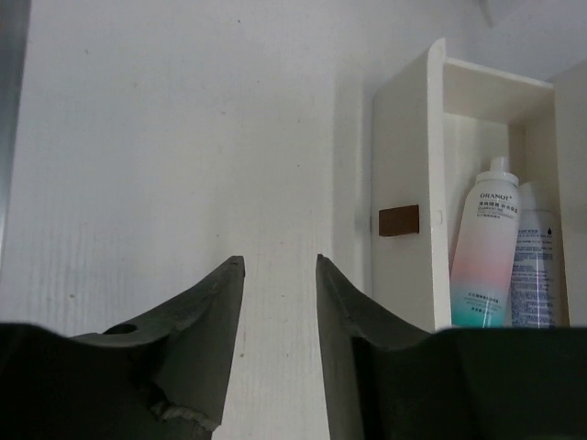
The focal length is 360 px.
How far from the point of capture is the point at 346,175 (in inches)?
12.05

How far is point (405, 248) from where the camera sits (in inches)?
10.35

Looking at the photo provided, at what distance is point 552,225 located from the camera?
0.291 m

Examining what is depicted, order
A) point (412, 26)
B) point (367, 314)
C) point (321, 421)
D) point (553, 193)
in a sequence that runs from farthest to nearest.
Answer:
point (412, 26) → point (553, 193) → point (321, 421) → point (367, 314)

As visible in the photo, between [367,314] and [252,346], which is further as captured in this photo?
[252,346]

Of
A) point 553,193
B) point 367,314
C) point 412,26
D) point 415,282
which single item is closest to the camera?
point 367,314

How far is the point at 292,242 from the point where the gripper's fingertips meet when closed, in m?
0.134

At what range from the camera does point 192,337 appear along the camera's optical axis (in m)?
0.077

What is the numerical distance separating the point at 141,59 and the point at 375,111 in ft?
0.641

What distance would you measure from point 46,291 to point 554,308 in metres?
0.371

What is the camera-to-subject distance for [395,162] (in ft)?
0.920

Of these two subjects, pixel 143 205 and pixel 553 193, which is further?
pixel 553 193

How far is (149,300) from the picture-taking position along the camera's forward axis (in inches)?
9.67

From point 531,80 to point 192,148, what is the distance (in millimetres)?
275

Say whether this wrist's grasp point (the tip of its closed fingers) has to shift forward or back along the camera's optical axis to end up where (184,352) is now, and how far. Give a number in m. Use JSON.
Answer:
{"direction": "back", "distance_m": 0.077}

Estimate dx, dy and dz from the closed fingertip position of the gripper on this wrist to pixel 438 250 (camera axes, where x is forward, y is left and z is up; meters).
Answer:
(0.088, -0.102, 0.000)

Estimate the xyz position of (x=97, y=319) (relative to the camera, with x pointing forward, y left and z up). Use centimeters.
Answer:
(23.4, 12.9, -6.2)

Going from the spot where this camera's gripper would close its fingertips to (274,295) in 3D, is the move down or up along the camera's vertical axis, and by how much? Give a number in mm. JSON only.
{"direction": "down", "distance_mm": 37}

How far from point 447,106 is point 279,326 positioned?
252 millimetres

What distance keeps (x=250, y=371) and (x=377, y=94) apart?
0.254 m

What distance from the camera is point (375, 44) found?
0.332 meters

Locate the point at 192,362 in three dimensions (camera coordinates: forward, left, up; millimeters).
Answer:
(77, 22, -30)

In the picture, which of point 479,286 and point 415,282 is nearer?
point 415,282

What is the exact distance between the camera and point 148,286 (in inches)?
9.71

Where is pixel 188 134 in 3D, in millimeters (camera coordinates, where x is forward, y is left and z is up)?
(268, 79, 68)

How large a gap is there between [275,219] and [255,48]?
143 mm

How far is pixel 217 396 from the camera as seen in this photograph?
10.3 centimetres
